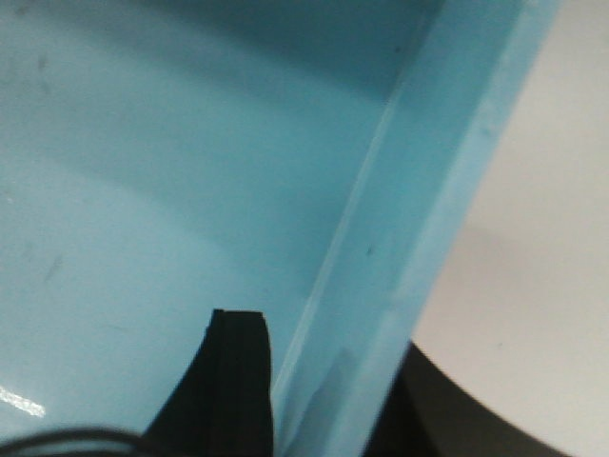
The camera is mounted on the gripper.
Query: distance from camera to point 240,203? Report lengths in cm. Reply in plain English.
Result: Relative to the camera, point 240,203 sits at a depth of 18.4 cm.
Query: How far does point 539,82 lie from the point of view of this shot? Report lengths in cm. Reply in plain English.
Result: The distance between the lens and point 539,82 is 18.9 cm.
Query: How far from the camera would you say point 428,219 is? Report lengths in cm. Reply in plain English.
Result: The camera sees point 428,219 at a depth of 9.8 cm.
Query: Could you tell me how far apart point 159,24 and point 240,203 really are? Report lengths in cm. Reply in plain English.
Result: In the real scene, point 159,24 and point 240,203 are separated by 7.6 cm, point to point.
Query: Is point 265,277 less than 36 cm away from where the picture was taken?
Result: yep
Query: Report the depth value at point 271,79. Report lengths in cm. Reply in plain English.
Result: Seen from the camera, point 271,79 lies at a depth of 18.4 cm.
